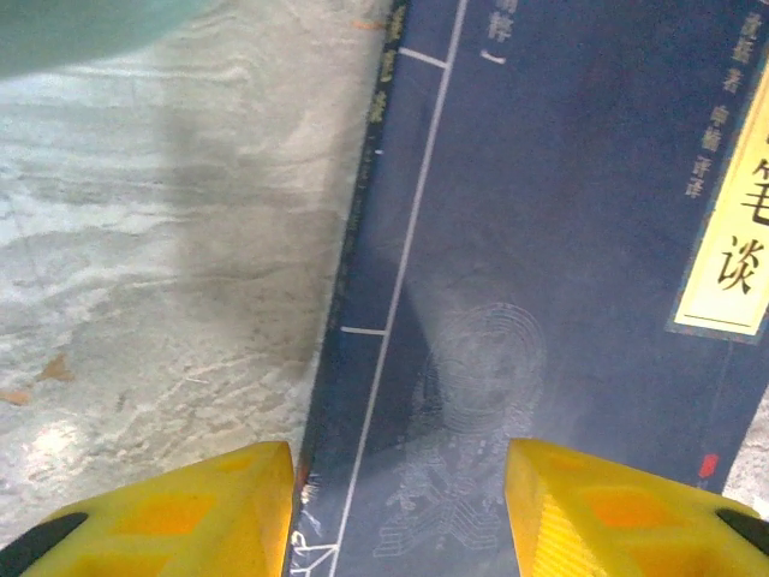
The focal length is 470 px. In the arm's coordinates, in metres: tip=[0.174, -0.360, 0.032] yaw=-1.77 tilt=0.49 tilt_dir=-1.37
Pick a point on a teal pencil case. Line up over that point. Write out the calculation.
Teal pencil case: at (97, 24)
Where the gripper would land: (373, 440)
Gap right in the image ≈ -0.040 m
Gap up in the image ≈ 0.078 m
Image right, in the arm's axes = (cos(yaw), sin(yaw)) = (cos(-1.77), sin(-1.77)) = (-0.198, -0.980)
Image up, in the arm's axes = (-sin(yaw), cos(yaw)) = (0.980, -0.198)
Move = gap right × image right + gap up × image up = -0.040 × (-0.198, -0.980) + 0.078 × (0.980, -0.198) = (0.084, 0.024) m
New position = tip + move = (0.174, -0.360) + (0.084, 0.024) = (0.258, -0.336) m
Length of the move = √(0.084² + 0.024²) = 0.087 m
Already lined up (within 0.02 m)? 0.087 ≥ 0.02, so no
